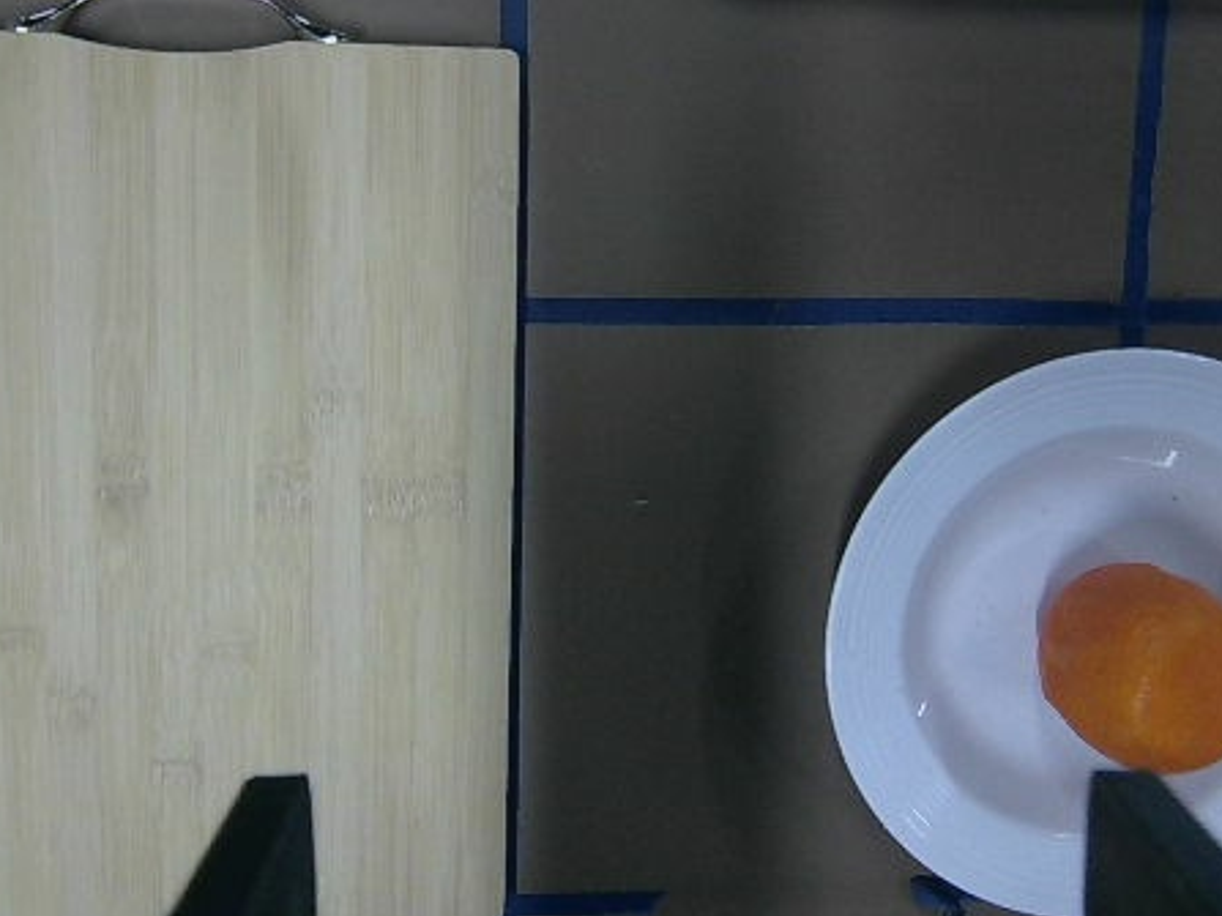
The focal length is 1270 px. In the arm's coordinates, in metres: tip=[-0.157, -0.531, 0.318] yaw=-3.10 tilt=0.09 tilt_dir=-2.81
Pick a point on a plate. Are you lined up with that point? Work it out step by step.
Plate: pixel (1133, 455)
Spot straight below the gripper: (558, 429)
Gap right in the image ≈ 0.218 m
Gap up in the image ≈ -0.015 m
Image right, in the arm's axes = (cos(yaw), sin(yaw)) = (cos(-3.10), sin(-3.10)) = (-0.999, -0.042)
Image up, in the arm's axes = (-sin(yaw), cos(yaw)) = (0.042, -0.999)
Move = gap right * image right + gap up * image up = 0.218 * (-0.999, -0.042) + (-0.015) * (0.042, -0.999) = (-0.218, 0.006) m
Target = tip + move = (-0.157, -0.531) + (-0.218, 0.006) = (-0.375, -0.525) m
Distance to move = sqrt((-0.218)^2 + 0.006^2) = 0.218 m
Lined up (within 0.02 m)? 0.218 >= 0.02, so no
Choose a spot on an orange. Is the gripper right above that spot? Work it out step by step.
Orange: pixel (1149, 663)
Spot straight below the gripper: (558, 429)
Gap right in the image ≈ 0.200 m
Gap up in the image ≈ -0.079 m
Image right, in the arm's axes = (cos(yaw), sin(yaw)) = (cos(-3.10), sin(-3.10)) = (-0.999, -0.042)
Image up, in the arm's axes = (-sin(yaw), cos(yaw)) = (0.042, -0.999)
Move = gap right * image right + gap up * image up = 0.200 * (-0.999, -0.042) + (-0.079) * (0.042, -0.999) = (-0.203, 0.071) m
Target = tip + move = (-0.157, -0.531) + (-0.203, 0.071) = (-0.360, -0.460) m
Distance to move = sqrt((-0.203)^2 + 0.071^2) = 0.215 m
Lined up (within 0.02 m)? 0.215 >= 0.02, so no
